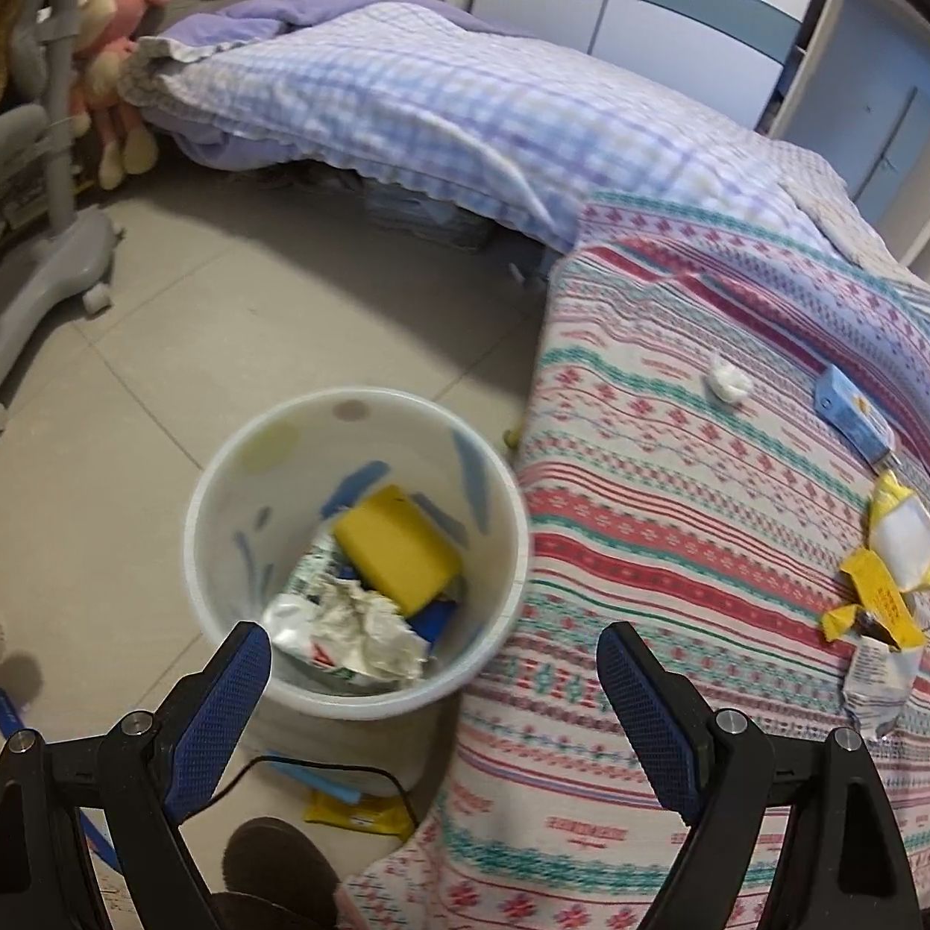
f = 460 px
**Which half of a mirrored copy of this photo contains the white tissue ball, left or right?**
Left

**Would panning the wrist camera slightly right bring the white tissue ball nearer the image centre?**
Yes

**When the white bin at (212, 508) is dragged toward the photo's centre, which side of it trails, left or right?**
Left

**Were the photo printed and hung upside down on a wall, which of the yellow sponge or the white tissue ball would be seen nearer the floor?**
The white tissue ball

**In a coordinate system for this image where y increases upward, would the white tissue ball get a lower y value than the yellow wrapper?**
No

